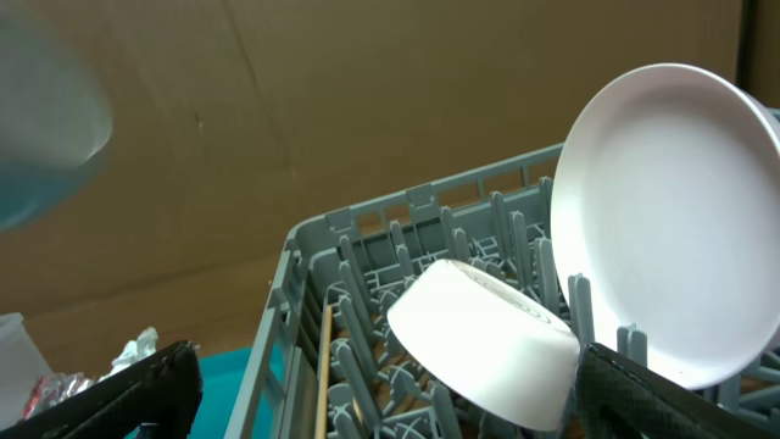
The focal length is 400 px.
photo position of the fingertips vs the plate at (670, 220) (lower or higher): lower
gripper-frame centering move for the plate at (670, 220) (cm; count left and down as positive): (-17.1, 2.8)
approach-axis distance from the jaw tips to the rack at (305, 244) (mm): 308
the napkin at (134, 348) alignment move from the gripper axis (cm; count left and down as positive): (24.7, 20.3)
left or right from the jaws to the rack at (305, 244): left
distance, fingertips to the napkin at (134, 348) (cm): 38.9
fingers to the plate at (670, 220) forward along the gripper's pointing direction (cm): 14.5
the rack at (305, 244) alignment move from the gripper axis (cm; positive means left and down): (9.1, 13.4)
